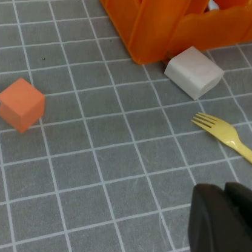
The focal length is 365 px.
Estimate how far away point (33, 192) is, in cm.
36.9
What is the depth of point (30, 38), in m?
0.482
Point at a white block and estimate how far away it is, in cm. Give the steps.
Location: (194, 72)
Edge pixels: (175, 56), (212, 88)
Size in pixels = √((212 − 175)² + (88 − 56)²) = 49 px
Real size ≈ 6.2 cm
Distance = focal length × real size / size in pixels = 365 × 6.2 / 49 = 46.2 cm
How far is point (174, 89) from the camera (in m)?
0.466
